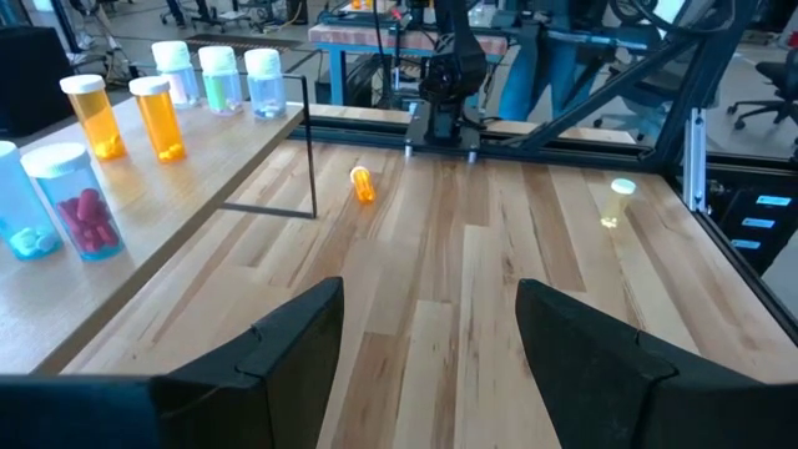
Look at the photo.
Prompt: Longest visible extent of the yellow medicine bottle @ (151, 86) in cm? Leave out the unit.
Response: 6.6

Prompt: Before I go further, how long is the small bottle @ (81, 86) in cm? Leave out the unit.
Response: 6.4

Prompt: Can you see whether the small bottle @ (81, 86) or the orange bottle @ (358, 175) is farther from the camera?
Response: orange bottle

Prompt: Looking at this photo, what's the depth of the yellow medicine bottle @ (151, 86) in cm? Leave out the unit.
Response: 30.1

